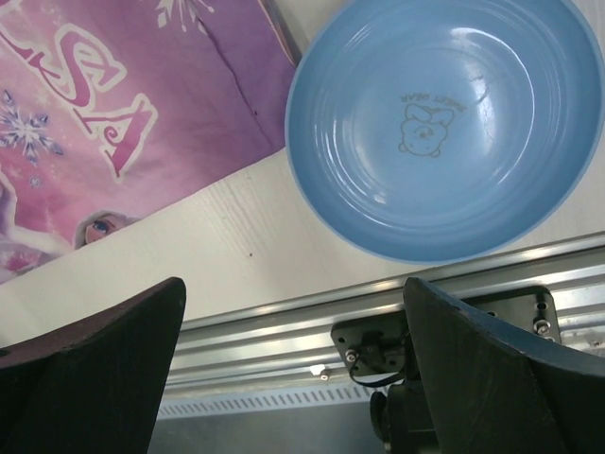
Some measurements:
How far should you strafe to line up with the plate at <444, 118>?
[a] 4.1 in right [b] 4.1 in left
a
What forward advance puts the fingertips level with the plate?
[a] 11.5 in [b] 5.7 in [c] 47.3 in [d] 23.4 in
b
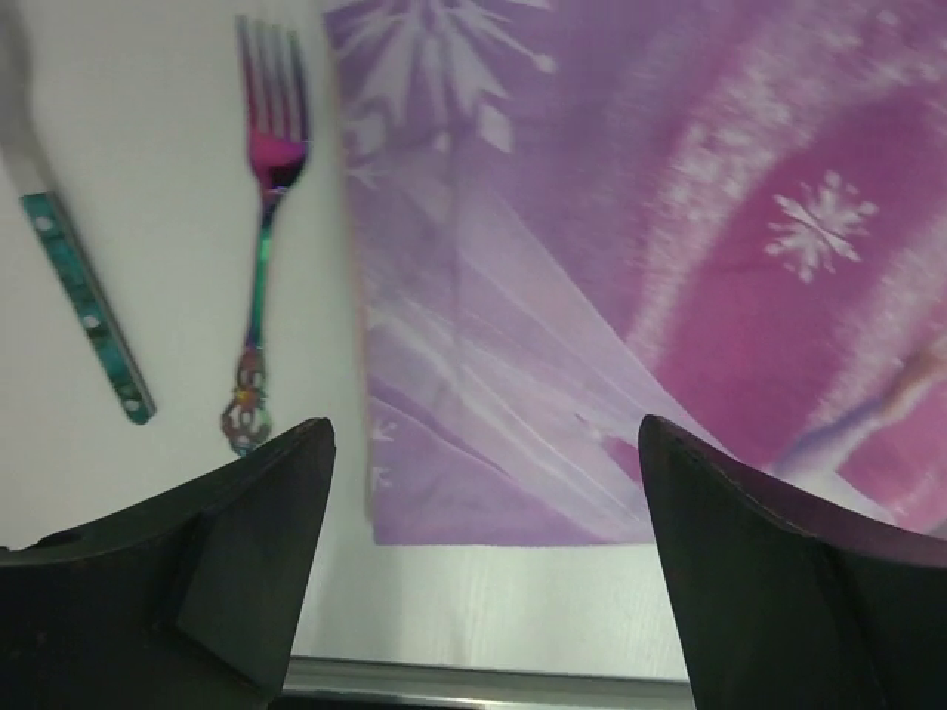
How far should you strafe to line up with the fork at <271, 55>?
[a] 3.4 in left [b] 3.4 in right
a
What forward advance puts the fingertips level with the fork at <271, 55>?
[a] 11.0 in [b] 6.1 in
b
